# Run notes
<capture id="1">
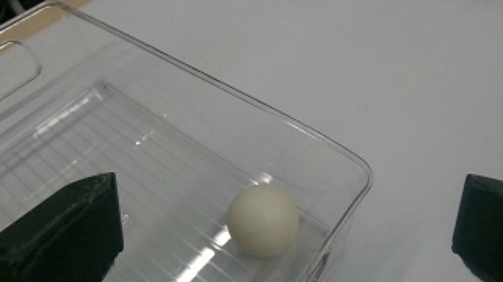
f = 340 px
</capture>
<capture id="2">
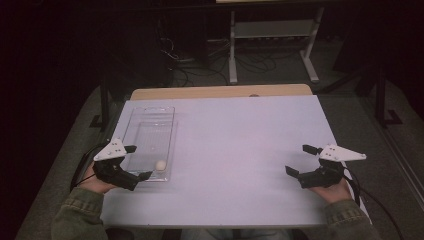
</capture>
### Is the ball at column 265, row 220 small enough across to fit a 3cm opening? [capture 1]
No

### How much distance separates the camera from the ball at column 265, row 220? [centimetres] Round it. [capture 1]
It's 18cm away.

